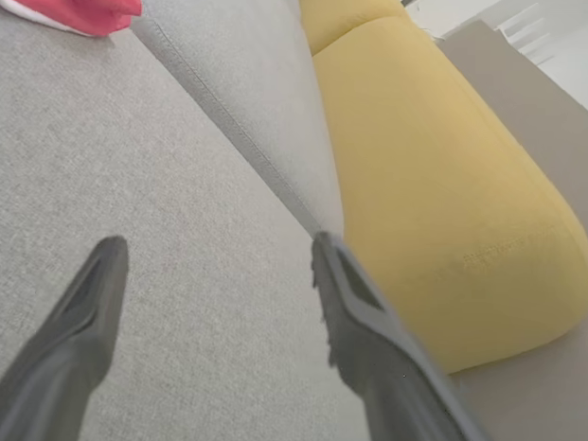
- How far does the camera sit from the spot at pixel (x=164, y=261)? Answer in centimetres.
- 27 centimetres.
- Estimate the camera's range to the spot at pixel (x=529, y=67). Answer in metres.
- 1.52 metres.
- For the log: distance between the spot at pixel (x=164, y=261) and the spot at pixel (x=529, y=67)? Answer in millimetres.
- 1556 millimetres.
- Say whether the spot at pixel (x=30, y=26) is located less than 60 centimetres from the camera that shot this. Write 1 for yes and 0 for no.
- 1
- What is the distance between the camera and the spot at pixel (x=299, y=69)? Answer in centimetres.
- 105 centimetres.
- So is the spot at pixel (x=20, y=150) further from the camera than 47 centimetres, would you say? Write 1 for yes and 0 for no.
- 0
